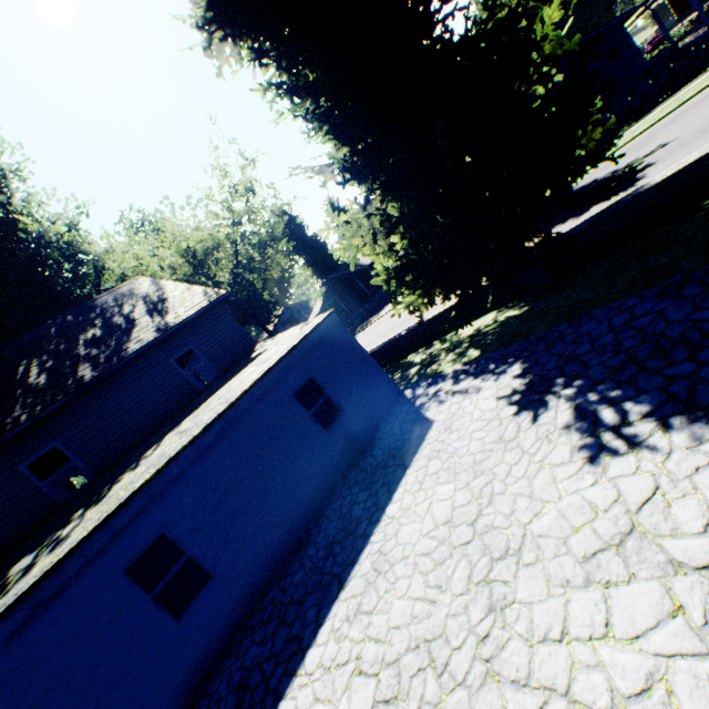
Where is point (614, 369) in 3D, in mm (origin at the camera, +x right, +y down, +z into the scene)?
(3939, 227, 5375)

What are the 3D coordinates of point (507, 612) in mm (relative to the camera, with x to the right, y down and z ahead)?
(1589, 2668, 3672)

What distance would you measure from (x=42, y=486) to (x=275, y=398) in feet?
23.8

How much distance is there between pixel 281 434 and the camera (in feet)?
30.0

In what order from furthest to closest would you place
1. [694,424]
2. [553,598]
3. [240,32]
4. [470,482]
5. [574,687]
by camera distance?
[240,32], [470,482], [694,424], [553,598], [574,687]

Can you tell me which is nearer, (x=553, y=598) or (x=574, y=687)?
(x=574, y=687)

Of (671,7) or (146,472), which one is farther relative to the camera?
(671,7)

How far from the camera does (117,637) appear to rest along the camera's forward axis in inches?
247

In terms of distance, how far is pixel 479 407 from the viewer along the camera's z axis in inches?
288

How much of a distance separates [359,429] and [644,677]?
8.11 metres

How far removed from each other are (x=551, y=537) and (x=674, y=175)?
335 inches

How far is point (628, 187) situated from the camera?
37.9ft

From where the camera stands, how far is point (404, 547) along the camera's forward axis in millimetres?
5555

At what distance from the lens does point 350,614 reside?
5.25 metres

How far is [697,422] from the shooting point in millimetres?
3824

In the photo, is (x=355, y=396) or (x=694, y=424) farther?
(x=355, y=396)

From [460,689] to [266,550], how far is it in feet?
18.5

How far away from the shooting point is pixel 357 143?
8906mm

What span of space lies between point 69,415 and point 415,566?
11.3 metres

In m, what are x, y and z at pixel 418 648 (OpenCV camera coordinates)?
(0.73, 3.36, 4.05)

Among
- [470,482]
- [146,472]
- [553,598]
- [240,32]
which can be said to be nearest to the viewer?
[553,598]

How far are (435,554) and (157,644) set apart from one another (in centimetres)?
560

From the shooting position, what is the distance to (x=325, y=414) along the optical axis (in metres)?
10.4
